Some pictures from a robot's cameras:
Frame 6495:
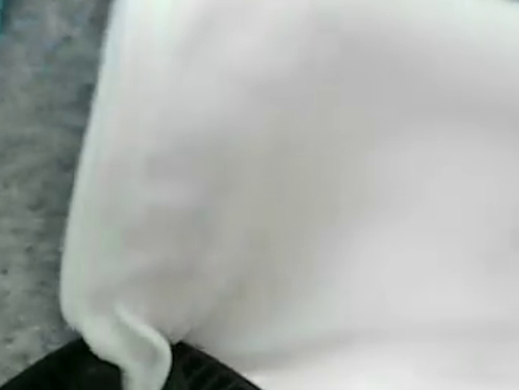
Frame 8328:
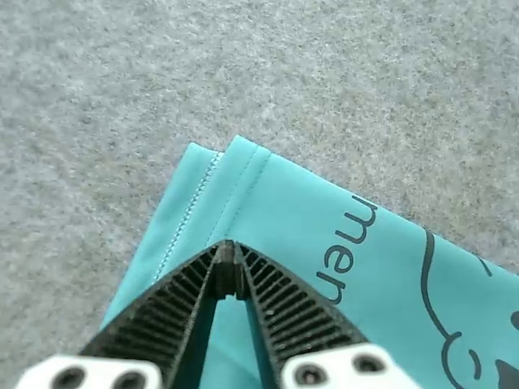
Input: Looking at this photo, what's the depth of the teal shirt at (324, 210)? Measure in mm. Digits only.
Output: 160
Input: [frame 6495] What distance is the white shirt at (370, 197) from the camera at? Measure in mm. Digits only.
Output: 84
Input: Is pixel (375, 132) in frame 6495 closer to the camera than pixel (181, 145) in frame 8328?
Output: yes
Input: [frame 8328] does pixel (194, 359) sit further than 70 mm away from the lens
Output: yes
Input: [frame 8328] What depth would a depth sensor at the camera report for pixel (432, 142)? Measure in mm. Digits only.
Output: 183
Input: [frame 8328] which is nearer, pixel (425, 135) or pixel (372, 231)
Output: pixel (372, 231)
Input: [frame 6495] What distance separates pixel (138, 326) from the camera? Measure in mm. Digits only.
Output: 89
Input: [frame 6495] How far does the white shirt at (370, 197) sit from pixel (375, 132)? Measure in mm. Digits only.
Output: 9
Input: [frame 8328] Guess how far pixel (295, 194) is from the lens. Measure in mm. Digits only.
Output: 161
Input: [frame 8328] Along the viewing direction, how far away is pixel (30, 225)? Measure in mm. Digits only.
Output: 153
